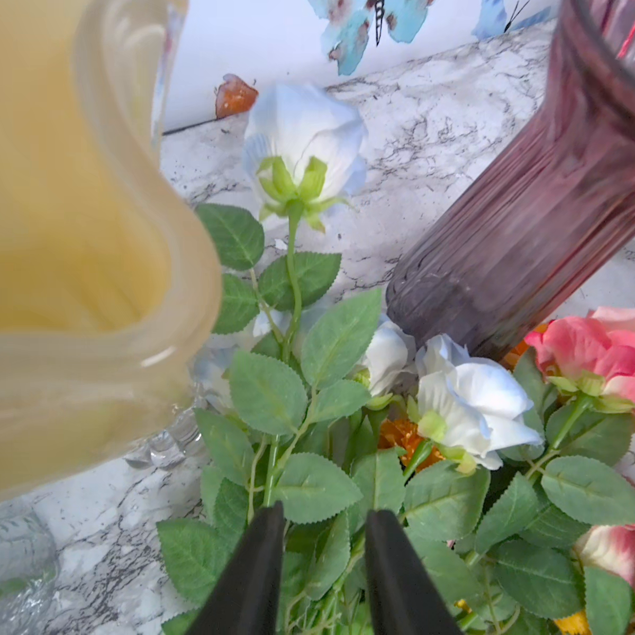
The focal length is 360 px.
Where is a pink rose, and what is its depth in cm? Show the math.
Pixel: (609, 353)
Edge pixels: (593, 395), (631, 309)
Apparent span = √((631 - 593)² + (395 - 309)²) = 94 px
Actual span ≈ 5.4 cm
Depth = focal length × actual span / apparent span = 360 × 5.4 / 94 = 20.7 cm
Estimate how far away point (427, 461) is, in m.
0.212
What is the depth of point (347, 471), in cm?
21.2
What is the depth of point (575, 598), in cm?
19.2
